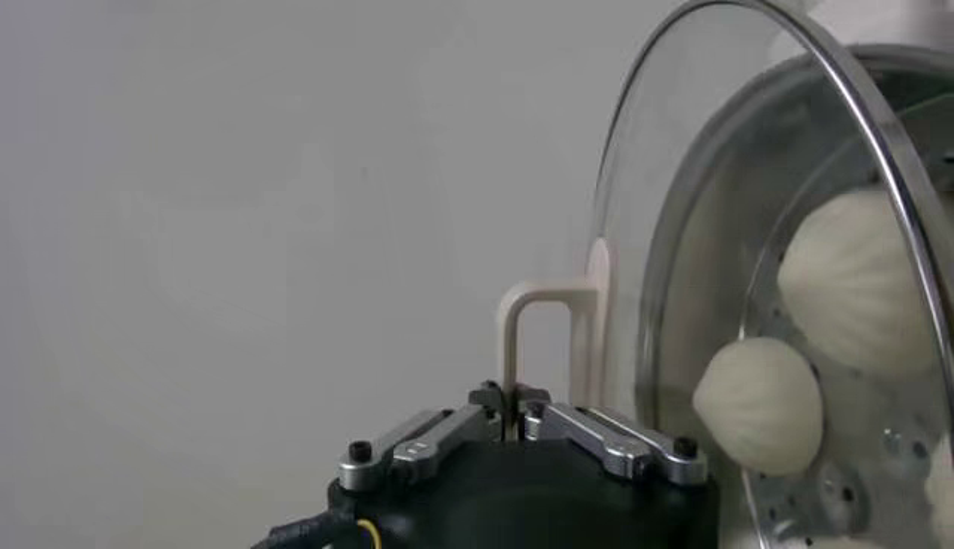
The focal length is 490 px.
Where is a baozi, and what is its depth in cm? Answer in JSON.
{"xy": [756, 399], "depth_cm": 26.7}
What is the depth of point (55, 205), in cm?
51.7
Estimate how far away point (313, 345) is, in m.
0.508
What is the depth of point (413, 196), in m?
0.504
